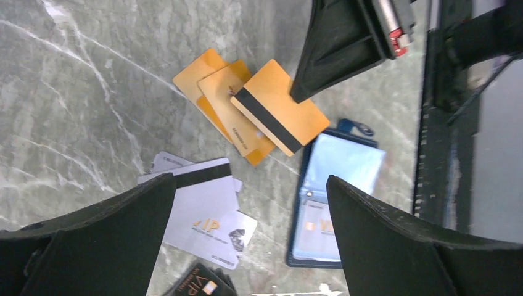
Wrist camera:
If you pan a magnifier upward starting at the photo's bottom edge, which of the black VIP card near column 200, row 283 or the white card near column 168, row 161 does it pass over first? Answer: The black VIP card.
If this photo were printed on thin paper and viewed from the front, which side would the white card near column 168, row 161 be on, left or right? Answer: Left.
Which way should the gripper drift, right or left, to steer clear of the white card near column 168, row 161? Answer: Right.
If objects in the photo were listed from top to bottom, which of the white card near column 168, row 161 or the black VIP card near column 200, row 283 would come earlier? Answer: The white card.
